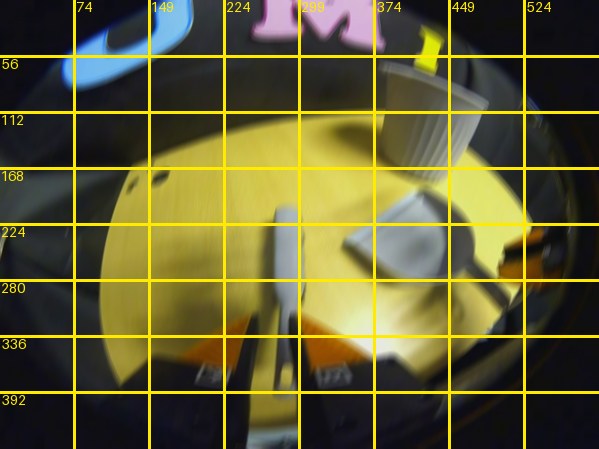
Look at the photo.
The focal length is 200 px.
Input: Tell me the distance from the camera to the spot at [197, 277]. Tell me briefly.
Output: 228 mm.
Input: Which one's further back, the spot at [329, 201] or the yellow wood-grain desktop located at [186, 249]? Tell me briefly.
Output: The spot at [329, 201] is the farther one.
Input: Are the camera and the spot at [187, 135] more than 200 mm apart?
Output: yes
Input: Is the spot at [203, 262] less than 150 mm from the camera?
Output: no
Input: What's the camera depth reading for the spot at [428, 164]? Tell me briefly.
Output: I'd estimate 311 mm.
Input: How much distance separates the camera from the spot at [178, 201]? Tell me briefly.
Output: That's 298 mm.
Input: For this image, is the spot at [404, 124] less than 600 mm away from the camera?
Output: yes
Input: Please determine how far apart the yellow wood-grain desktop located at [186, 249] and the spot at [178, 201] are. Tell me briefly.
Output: About 111 mm apart.
